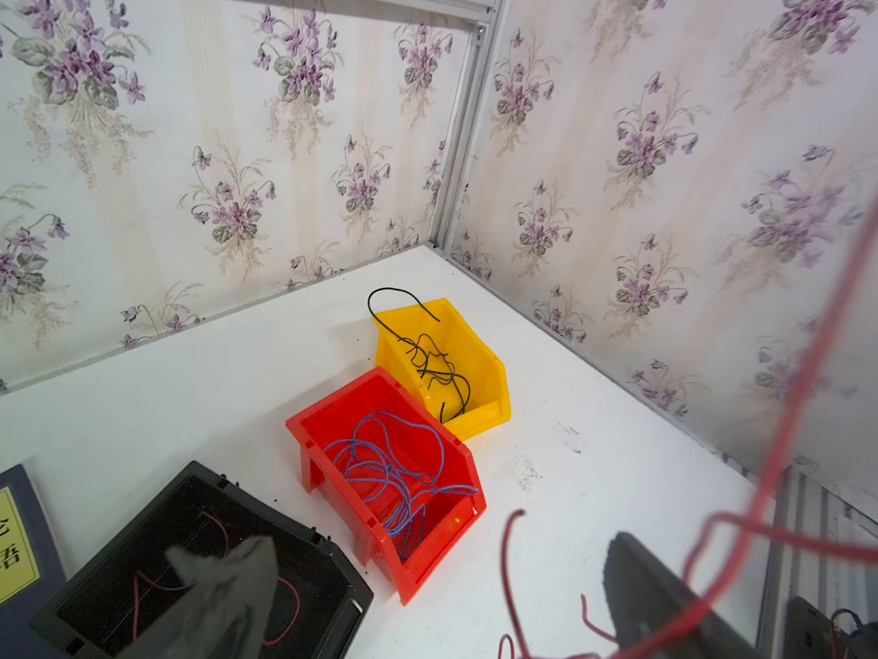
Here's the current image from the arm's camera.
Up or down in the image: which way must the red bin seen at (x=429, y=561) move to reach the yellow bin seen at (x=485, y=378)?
up
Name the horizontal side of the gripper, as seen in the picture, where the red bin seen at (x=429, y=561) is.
left
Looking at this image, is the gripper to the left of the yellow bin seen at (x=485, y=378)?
yep
